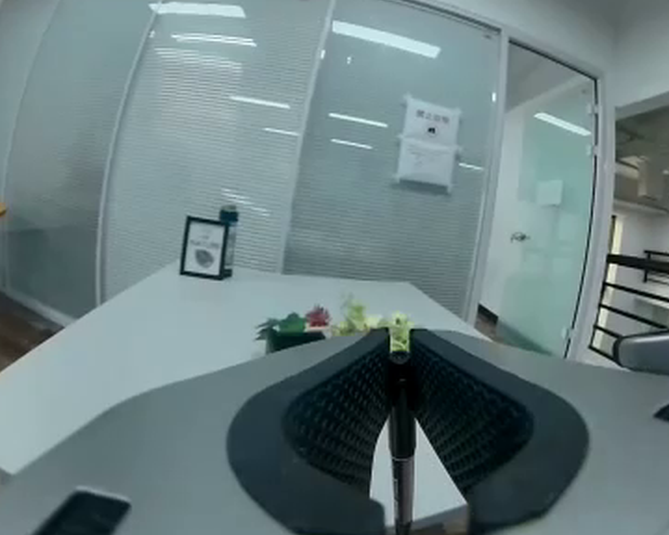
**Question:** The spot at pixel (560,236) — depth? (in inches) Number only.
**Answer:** 65.0

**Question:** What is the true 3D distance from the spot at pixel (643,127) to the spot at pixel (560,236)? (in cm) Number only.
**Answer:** 193.4

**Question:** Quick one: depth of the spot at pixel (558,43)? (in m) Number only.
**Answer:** 1.142

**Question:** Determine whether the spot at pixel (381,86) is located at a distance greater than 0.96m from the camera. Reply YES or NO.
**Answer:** YES

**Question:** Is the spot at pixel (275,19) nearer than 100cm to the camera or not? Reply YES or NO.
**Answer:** NO

